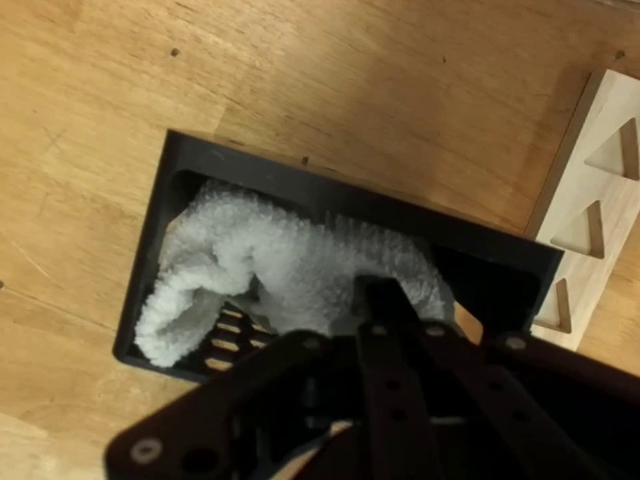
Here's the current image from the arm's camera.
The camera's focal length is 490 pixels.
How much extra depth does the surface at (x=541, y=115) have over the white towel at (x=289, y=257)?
Taking the white towel at (x=289, y=257) as the reference, the surface at (x=541, y=115) is farther away by 12.8 cm.
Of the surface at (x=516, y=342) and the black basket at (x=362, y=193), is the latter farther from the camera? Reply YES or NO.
YES.
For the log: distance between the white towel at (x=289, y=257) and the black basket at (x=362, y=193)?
Measured in 3D, the distance from the white towel at (x=289, y=257) to the black basket at (x=362, y=193) is 3.5 cm.
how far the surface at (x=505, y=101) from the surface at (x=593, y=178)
The real-world distance between the surface at (x=505, y=101) and the surface at (x=593, y=178) is approximately 6.6 cm.
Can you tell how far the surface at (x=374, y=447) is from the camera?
From the lens, the surface at (x=374, y=447) is about 7.8 cm away.
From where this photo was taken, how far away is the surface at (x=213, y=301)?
The surface at (x=213, y=301) has a depth from the camera of 17.9 cm.
